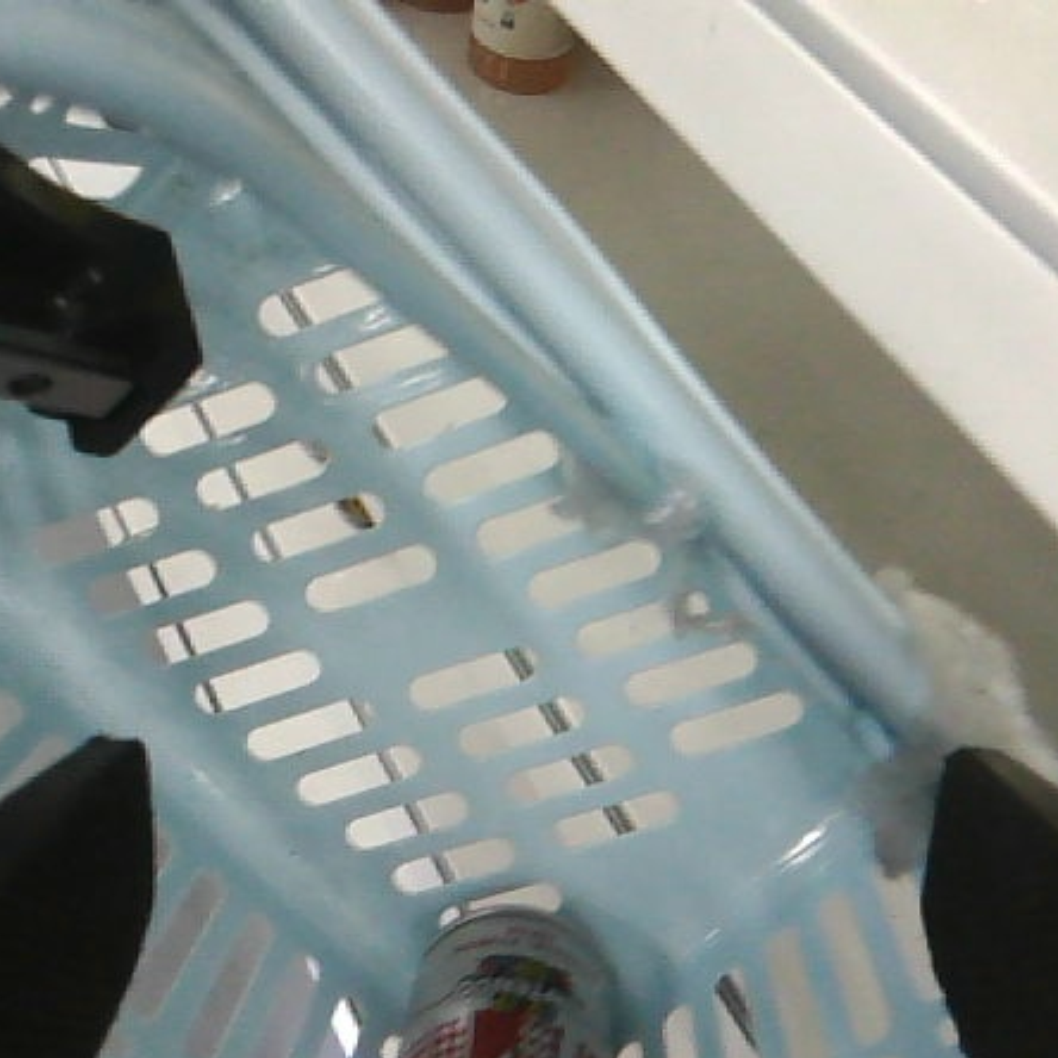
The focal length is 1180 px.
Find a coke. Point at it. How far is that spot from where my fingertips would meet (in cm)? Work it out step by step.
Where the fingertips would meet: pixel (556, 829), depth ≈ 12.0 cm
Coke: pixel (494, 1049), depth ≈ 29.4 cm
Forward = object depth - fingertip depth = 29.4 - 12.0 = 17.4 cm
Right of the fingertips ≈ -1.5 cm
Down from the fingertips ≈ 9.7 cm
Straight-line distance = sqrt(forward^2 + right^2 + down^2) = sqrt(17.4^2 + (-1.5)^2 + 9.7^2) = 20.0 cm
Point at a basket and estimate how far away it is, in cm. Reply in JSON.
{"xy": [387, 573], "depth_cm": 30.6}
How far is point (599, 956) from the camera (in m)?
0.325
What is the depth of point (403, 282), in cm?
12.0
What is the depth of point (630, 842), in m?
0.318
